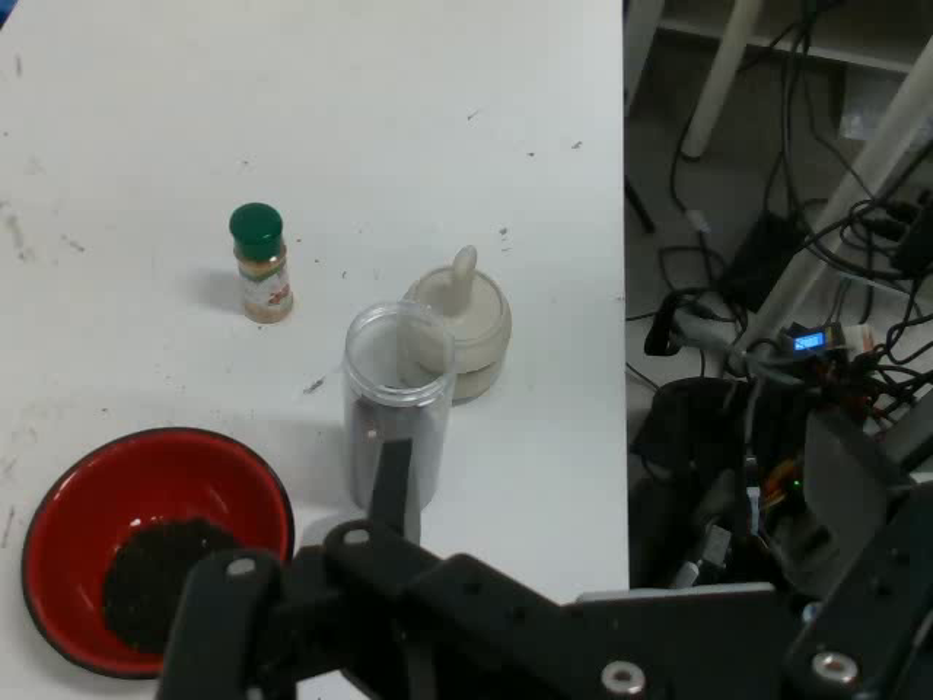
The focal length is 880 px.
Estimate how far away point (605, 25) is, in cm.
93.4
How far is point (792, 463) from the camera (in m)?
0.939
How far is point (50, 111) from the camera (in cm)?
78.6
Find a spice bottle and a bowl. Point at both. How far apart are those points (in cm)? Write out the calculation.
Spice bottle: pixel (260, 248), depth ≈ 61.4 cm
Bowl: pixel (161, 474), depth ≈ 57.9 cm
Offset in the image plane ≈ 16.2 cm
Depth offset = 61.4 − 57.9 = 3.5 cm
Distance = √(offset in the image plane² + depth offset²) = √(16.2² + 3.5²) = 16.6 cm
